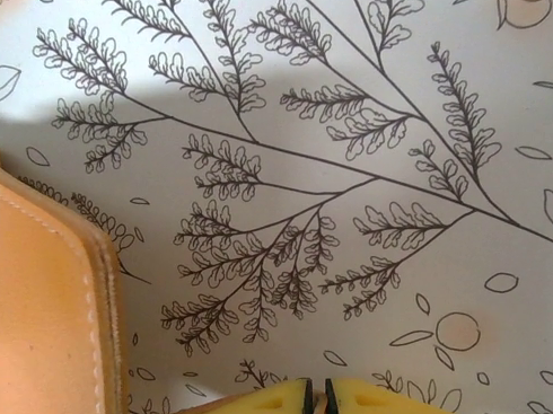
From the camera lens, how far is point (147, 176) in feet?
0.346

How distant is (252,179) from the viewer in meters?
0.098

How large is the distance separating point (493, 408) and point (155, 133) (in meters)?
0.097

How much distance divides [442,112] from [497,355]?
0.052 metres

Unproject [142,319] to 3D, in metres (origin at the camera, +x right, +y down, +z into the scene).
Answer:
(-0.033, 0.028, 0.112)

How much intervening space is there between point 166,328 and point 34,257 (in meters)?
0.034

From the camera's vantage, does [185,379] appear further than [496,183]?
Yes

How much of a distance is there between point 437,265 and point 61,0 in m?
0.102

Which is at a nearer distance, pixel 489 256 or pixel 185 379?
pixel 489 256

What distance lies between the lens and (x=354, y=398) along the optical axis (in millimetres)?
77

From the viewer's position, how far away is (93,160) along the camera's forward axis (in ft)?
0.358

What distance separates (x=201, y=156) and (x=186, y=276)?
29 millimetres

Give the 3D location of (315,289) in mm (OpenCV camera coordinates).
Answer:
(9, 18, 97)

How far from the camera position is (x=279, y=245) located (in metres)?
0.098

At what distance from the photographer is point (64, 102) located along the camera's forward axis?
0.358ft

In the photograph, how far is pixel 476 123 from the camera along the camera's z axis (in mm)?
83

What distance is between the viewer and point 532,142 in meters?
0.080

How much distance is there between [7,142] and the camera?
0.380ft

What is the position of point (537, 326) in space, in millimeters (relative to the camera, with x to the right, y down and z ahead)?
(53, 24, 84)

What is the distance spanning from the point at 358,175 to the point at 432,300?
1.21 inches

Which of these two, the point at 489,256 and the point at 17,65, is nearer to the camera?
the point at 489,256
